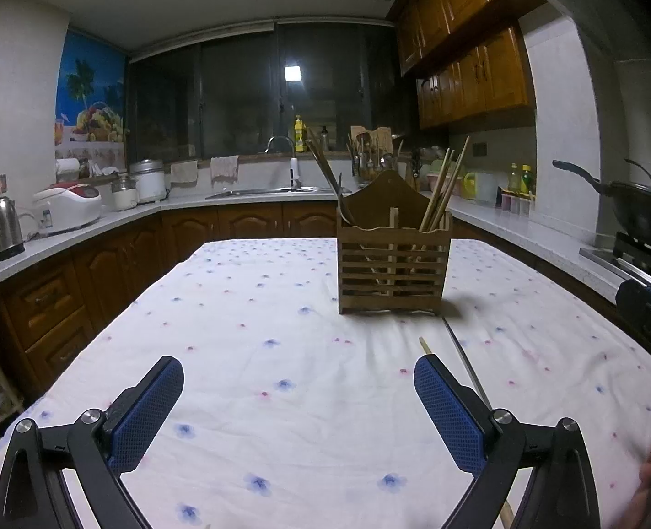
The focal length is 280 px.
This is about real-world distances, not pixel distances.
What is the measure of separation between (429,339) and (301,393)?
0.165 metres

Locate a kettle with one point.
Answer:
(1, 227)

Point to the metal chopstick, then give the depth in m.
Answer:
(465, 360), 0.264 m

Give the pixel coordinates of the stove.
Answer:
(636, 264)

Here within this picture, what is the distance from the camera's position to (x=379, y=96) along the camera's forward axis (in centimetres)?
188.8

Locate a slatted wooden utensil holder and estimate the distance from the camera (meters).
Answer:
(395, 268), 0.346 meters

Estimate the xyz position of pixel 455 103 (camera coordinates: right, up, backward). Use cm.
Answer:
(75.8, 90.8, -128.7)

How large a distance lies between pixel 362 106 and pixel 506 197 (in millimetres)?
1328

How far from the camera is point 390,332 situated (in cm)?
32.2

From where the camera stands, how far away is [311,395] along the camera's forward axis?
8.87 inches

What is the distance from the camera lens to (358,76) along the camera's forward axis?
1.843m

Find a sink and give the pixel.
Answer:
(264, 191)

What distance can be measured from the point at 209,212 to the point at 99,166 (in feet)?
3.477

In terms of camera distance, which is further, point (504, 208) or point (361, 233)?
point (504, 208)

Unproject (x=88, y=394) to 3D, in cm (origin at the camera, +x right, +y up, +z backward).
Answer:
(-22.6, -12.5, -18.0)

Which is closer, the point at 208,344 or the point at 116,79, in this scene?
the point at 208,344

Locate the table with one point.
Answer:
[264, 323]

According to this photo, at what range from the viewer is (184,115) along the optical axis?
1855 mm

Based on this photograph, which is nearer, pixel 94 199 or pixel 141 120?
pixel 94 199

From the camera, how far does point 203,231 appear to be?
56.54 inches

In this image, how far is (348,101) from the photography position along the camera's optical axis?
1895 mm

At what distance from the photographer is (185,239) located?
4.732ft

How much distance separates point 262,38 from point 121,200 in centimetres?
165.7
